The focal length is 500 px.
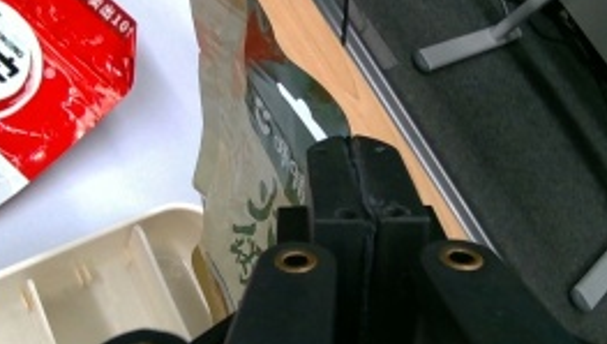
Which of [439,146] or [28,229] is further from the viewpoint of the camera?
[439,146]

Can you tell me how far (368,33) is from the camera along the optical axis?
1.421 meters

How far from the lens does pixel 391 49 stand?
1.439 metres

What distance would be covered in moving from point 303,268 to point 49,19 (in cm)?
27.1

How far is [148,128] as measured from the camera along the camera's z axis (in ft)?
1.018

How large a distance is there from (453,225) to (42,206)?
0.303 m

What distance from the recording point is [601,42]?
1.416 meters

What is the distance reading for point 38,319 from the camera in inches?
9.07

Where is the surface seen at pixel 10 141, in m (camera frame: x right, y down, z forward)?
(-0.154, -0.016, 0.263)

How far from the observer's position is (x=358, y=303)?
8.2 cm

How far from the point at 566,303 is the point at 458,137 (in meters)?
0.537

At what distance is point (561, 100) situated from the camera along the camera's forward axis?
170.5 centimetres

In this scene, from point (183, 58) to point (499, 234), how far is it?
4.013 ft

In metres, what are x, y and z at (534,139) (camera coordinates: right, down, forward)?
(0.728, -0.103, 1.568)

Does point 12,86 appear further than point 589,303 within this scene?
No

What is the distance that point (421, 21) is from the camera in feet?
5.053

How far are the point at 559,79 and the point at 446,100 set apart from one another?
0.576 m

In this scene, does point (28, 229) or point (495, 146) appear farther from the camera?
point (495, 146)

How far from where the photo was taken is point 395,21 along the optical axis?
148.9 cm

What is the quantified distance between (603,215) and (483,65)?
0.605m

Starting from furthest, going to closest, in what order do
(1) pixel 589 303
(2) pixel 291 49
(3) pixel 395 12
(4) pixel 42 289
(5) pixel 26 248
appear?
1. (3) pixel 395 12
2. (1) pixel 589 303
3. (2) pixel 291 49
4. (5) pixel 26 248
5. (4) pixel 42 289

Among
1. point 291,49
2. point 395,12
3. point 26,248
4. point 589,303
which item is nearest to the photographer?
point 26,248

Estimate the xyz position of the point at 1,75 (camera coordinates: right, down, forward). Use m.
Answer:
(-0.166, -0.053, 0.271)
